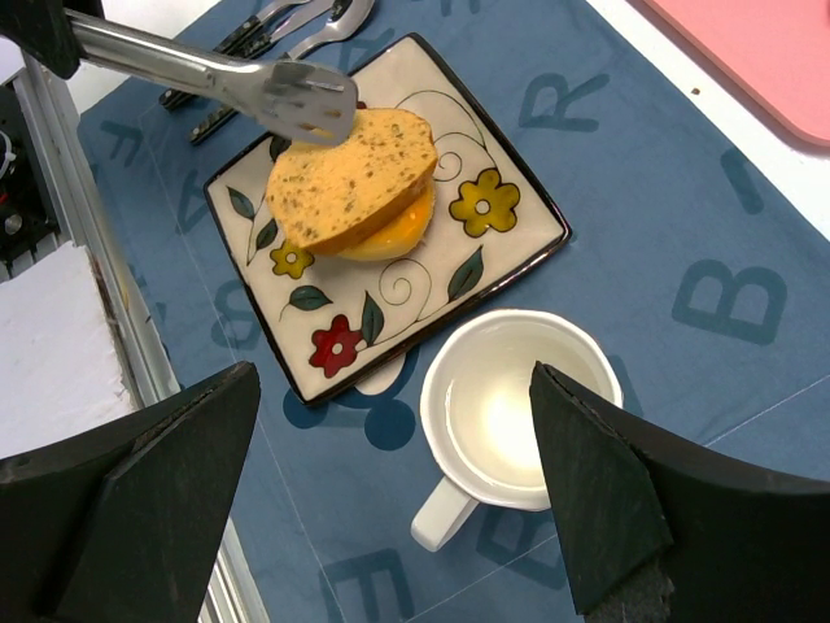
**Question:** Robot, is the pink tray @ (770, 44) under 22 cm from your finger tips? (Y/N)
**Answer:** N

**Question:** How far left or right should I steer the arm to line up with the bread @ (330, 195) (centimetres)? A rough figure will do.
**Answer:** 5 cm left

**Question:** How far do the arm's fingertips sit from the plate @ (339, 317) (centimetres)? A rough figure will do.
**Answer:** 21 cm

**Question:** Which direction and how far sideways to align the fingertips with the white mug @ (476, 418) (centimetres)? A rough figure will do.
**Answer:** 3 cm right

